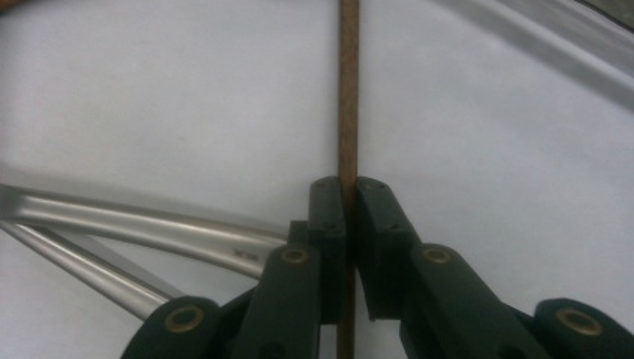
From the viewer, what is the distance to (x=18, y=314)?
11.3 cm

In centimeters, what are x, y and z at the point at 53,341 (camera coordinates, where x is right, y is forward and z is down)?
(-9.2, 11.3, 5.7)

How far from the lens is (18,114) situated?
0.11 meters

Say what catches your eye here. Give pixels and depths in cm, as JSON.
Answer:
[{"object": "brown chopstick", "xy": [347, 90], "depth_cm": 10.8}, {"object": "knife", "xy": [151, 228], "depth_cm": 10.6}]

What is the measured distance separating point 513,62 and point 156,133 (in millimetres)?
126

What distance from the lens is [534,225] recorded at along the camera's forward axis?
112mm

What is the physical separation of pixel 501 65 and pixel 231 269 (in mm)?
117

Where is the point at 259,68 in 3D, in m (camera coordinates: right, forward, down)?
(-0.020, 0.111, -0.038)

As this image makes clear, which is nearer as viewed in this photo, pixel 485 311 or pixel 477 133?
pixel 485 311

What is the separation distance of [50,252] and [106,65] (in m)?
0.07

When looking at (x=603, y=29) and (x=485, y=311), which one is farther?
(x=603, y=29)

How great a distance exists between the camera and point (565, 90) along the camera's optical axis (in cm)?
11.1

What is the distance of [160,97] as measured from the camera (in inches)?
4.39

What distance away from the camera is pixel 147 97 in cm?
11.1

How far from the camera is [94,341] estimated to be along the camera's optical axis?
11.3 cm

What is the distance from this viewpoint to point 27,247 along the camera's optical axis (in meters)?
0.11

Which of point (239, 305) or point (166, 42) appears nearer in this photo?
point (239, 305)

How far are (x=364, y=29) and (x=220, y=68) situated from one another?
0.05 metres
